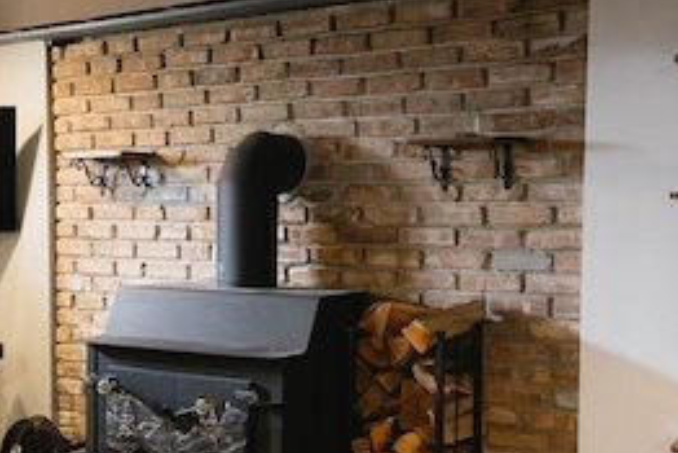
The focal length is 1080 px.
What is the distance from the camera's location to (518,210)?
3891mm

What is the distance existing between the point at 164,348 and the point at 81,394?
127 cm

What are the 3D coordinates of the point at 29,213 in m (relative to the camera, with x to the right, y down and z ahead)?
(-1.47, -0.07, 5.00)

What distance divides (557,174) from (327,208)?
2.93 feet

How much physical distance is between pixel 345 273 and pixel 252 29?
1051 mm

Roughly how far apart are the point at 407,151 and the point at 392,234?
31 cm

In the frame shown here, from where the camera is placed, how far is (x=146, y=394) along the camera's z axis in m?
3.84

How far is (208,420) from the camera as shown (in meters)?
3.69

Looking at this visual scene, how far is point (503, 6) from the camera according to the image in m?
3.91

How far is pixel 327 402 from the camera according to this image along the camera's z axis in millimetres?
3852

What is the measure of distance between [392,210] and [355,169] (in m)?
0.22

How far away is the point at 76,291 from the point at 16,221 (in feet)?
1.52

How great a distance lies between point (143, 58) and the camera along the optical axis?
4.65 m

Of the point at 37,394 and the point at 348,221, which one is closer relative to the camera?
the point at 348,221

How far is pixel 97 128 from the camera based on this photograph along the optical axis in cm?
480

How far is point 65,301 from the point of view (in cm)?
493

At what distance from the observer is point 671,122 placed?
3.65m

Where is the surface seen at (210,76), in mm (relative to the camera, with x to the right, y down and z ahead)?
(-533, -621, 4481)

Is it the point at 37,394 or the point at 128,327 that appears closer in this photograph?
the point at 128,327

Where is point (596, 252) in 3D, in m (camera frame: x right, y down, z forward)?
(0.84, 0.09, 3.77)
